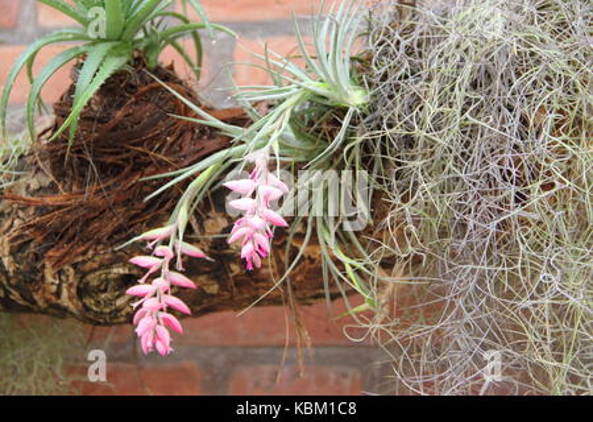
The curved flower stalk seen at x=166, y=277 is roughly 47 millimetres across.
Between the red brick seen at x=252, y=330 and the curved flower stalk seen at x=166, y=277, the one more in the foreground is the curved flower stalk.
The real-world distance between the narrow green leaf seen at x=45, y=78 and the red brick seen at x=252, y=330 is approximately 345 millimetres.
The overall length of the red brick seen at x=252, y=330 works out to 247 millimetres.
